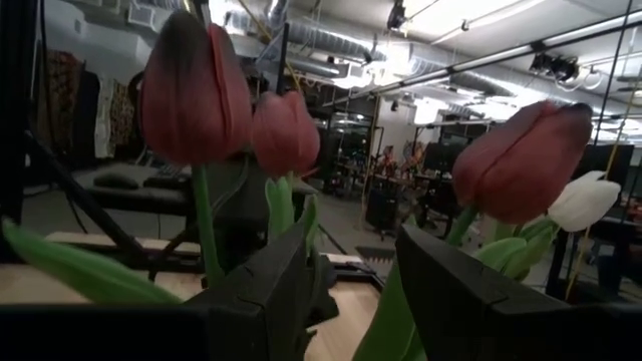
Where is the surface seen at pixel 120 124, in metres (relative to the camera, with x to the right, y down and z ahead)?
(-3.009, -0.844, 4.809)

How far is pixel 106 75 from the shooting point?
180.17 inches

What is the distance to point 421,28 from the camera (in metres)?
4.244

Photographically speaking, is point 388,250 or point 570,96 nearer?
point 388,250

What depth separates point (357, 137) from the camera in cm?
568.6

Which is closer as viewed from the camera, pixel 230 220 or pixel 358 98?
pixel 230 220

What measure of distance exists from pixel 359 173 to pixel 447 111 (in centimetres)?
179.1

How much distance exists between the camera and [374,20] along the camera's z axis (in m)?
4.263

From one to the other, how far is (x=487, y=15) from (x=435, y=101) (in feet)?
5.990

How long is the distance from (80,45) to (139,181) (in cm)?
461.5

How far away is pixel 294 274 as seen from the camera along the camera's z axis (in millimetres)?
86

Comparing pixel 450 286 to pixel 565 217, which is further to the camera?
pixel 565 217

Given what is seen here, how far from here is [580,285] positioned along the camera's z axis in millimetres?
1925

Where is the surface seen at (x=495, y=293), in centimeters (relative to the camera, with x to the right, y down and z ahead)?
(3.3, 2.1, 6.2)

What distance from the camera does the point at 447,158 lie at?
4.611 metres

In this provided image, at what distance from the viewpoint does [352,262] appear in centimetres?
83.7

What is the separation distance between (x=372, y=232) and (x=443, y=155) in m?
1.488
